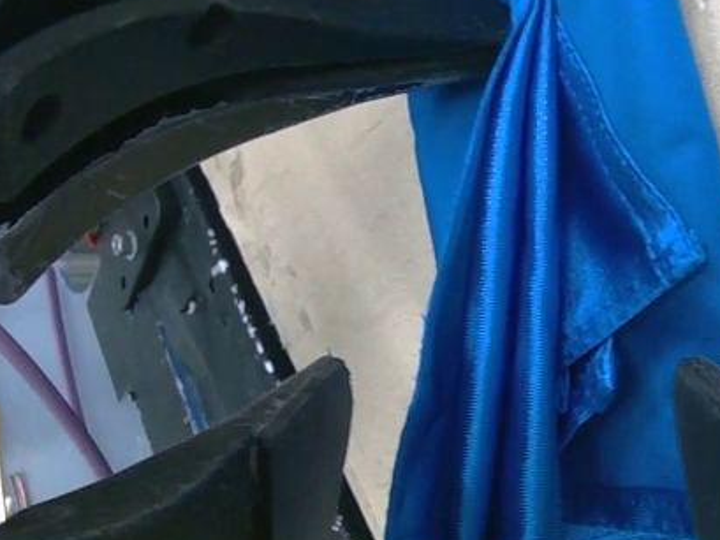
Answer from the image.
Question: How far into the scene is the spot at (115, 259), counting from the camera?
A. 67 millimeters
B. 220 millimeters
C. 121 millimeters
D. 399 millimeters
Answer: D

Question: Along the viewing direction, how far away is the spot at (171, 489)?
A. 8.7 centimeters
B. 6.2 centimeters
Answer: A

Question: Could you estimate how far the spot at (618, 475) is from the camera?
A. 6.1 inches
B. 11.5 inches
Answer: A

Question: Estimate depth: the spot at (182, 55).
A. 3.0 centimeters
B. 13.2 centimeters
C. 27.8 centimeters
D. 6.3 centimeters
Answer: B

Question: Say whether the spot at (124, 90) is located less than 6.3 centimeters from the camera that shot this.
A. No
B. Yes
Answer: A

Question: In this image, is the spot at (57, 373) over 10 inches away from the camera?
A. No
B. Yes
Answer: B

